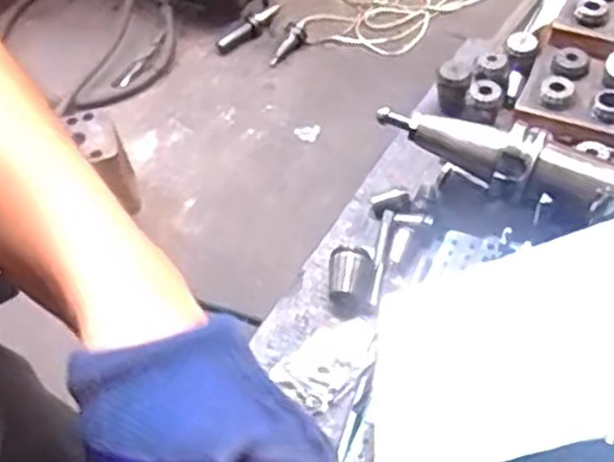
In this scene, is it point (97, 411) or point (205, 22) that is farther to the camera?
point (205, 22)

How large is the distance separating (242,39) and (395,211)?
155.1 centimetres

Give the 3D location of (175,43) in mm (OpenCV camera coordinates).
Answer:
(-333, -480, 2077)

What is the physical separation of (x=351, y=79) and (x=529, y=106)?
4.501ft

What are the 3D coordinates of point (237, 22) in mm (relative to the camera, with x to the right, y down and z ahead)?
(-178, -545, 2102)

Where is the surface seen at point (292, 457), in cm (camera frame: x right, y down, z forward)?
(-0.5, 7.5, 26.2)

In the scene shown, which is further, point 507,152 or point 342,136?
point 342,136

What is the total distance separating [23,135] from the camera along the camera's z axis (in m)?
0.344

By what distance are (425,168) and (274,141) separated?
1226 millimetres

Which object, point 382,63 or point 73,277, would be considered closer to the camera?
point 73,277

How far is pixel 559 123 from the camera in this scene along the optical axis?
62.8 cm

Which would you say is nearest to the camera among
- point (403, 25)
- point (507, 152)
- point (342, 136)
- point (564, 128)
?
point (507, 152)

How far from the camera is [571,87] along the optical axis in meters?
0.635

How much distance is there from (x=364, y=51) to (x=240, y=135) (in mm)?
409

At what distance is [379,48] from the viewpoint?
2.019 m

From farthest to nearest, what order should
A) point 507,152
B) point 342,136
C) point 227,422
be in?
point 342,136 → point 507,152 → point 227,422

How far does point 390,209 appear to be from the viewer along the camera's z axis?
0.636 meters

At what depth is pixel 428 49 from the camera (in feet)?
6.542

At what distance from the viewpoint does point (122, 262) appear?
30.3 cm

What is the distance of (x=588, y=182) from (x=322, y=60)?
60.27 inches

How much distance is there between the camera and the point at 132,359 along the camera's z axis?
0.270 m

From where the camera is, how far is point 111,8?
86.38 inches

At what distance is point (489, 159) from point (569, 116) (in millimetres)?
102
